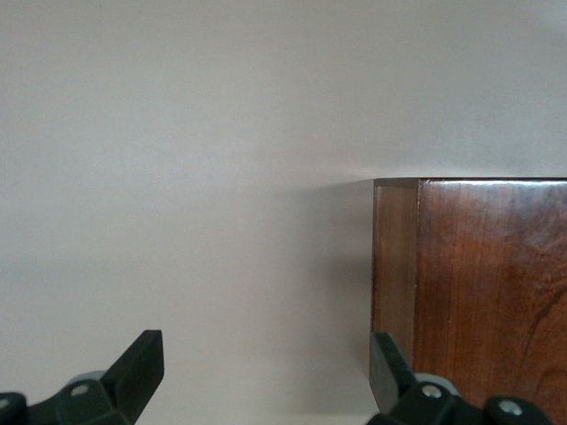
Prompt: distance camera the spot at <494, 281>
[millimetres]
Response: 364 mm.

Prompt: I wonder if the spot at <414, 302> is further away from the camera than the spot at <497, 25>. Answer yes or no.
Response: No.

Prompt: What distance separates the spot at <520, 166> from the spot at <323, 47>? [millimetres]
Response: 369 mm.

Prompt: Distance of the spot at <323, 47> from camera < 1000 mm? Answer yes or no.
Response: Yes.

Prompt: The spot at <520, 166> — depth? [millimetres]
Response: 560 mm.

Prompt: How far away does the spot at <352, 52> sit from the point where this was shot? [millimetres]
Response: 553 mm.

